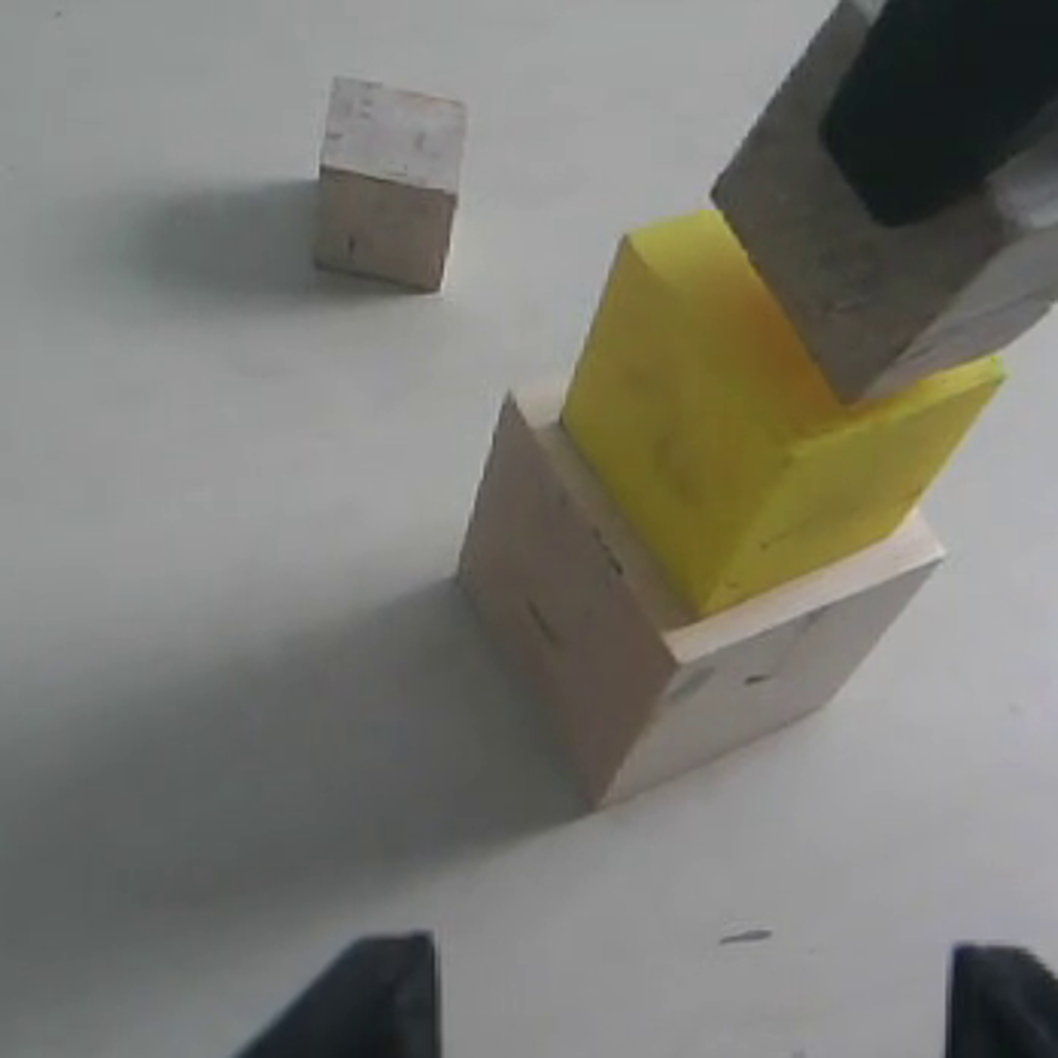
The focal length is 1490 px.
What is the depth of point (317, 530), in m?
0.403
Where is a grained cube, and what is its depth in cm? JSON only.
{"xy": [892, 308], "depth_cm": 25.0}
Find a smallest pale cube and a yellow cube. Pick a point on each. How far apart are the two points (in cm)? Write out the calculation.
Smallest pale cube: pixel (390, 144), depth: about 42.8 cm
Yellow cube: pixel (709, 424), depth: about 29.3 cm
Gap across the image: about 13.4 cm
Depth gap = 42.8 - 29.3 = 13.5 cm
Total distance = sqrt(gap across the image^2 + depth gap^2) = sqrt(13.4^2 + 13.5^2) = 19.0 cm
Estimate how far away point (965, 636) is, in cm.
44.6
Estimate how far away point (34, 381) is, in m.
0.402
